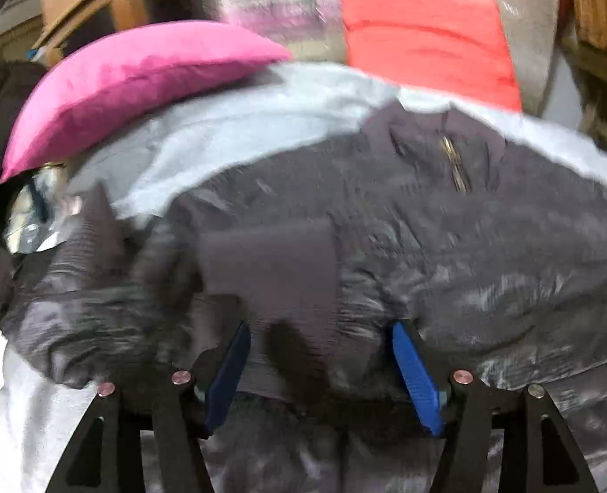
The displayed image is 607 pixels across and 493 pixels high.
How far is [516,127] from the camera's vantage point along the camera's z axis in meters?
0.296

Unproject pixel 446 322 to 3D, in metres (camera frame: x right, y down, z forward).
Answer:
(0.068, 0.036, 0.113)

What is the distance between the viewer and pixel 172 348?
0.396 ft

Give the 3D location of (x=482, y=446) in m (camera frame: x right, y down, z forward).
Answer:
(0.042, 0.047, 0.040)

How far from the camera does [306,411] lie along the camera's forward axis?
10.1cm

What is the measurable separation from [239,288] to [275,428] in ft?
0.236

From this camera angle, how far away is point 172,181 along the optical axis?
0.266m

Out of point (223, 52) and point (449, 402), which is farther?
point (223, 52)

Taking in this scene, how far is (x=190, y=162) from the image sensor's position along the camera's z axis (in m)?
0.283

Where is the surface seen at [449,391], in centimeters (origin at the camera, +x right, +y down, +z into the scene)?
(4.3, 4.3, 6.3)

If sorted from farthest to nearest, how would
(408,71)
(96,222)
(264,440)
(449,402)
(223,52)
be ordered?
(408,71) → (223,52) → (96,222) → (264,440) → (449,402)

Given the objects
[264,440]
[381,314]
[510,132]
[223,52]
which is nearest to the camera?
[264,440]

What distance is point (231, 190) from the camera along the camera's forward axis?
206 mm

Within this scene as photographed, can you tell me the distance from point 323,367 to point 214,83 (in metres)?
0.336

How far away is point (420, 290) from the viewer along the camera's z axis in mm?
126

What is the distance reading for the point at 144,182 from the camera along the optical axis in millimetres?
278

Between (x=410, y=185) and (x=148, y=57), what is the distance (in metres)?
0.304

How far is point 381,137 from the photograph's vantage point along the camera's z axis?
0.230 meters

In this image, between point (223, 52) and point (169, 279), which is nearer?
point (169, 279)

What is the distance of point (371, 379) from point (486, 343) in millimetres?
58

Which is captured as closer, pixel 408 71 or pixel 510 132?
pixel 510 132

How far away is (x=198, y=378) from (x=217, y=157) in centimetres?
25.8

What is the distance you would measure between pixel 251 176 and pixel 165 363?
15.7 cm
